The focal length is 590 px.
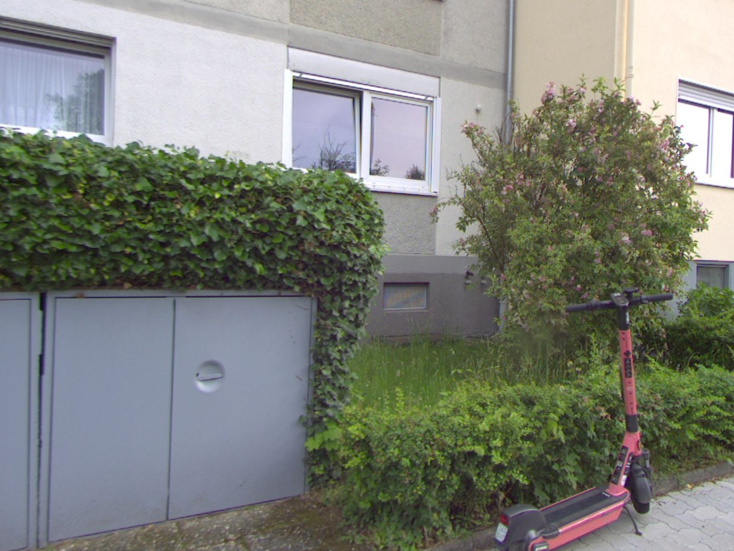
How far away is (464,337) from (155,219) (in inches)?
267

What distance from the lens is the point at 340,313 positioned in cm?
330

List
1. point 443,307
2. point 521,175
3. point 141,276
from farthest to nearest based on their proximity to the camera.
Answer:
point 443,307 → point 521,175 → point 141,276

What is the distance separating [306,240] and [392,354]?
157 inches

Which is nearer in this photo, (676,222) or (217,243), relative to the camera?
(217,243)

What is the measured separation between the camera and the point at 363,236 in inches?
129

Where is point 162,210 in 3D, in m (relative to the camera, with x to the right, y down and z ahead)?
(-0.95, -0.29, 2.76)

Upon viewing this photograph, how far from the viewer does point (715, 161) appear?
9.92 metres

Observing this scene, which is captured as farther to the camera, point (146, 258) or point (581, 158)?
point (581, 158)

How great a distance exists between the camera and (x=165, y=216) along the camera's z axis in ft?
9.08

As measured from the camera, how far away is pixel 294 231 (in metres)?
3.07

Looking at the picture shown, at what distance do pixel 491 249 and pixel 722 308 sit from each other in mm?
2818

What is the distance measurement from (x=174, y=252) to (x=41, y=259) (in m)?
0.54

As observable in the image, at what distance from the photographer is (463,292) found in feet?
29.3

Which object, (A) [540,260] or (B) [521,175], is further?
(B) [521,175]

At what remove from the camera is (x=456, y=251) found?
8835 millimetres

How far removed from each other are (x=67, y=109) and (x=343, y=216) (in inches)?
193

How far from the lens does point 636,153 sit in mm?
5326

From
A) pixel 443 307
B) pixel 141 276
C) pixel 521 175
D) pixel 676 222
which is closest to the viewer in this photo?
pixel 141 276

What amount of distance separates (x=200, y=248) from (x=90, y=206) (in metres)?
0.51

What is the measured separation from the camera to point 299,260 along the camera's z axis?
3126 millimetres

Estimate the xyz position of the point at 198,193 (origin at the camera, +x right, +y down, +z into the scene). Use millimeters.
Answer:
(-809, -377, 2849)

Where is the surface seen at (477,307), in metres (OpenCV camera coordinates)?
(1.72, 0.47, 9.16)
